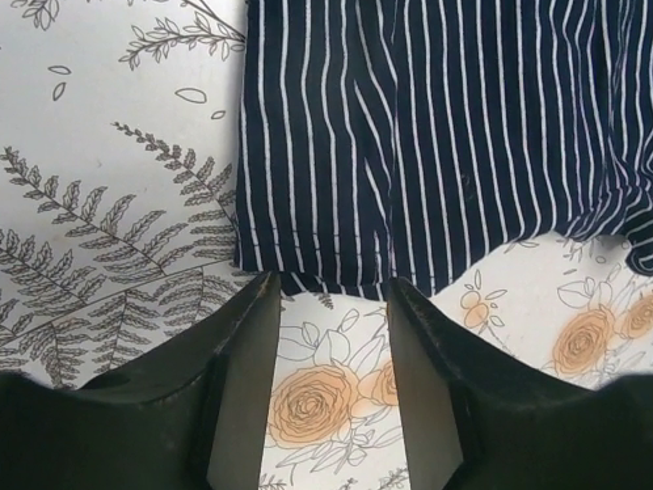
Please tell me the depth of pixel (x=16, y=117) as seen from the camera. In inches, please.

5.2 in

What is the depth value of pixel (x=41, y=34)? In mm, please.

128 mm

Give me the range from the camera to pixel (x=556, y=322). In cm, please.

24.6 cm

